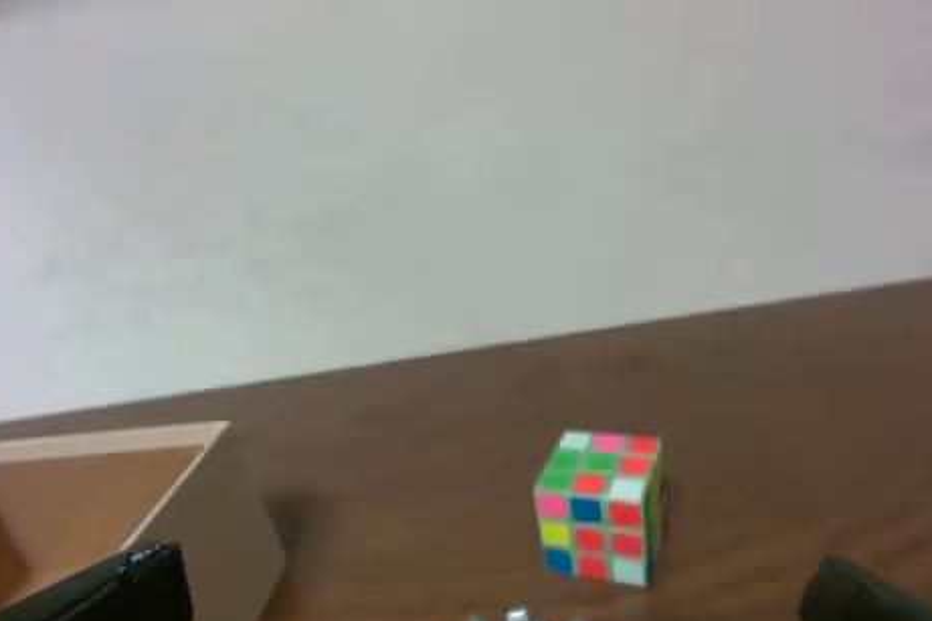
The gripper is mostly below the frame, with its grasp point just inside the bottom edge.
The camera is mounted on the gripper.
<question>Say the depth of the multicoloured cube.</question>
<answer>approximately 31.5 cm</answer>
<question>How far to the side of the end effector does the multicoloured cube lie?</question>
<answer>right 5.2 cm</answer>
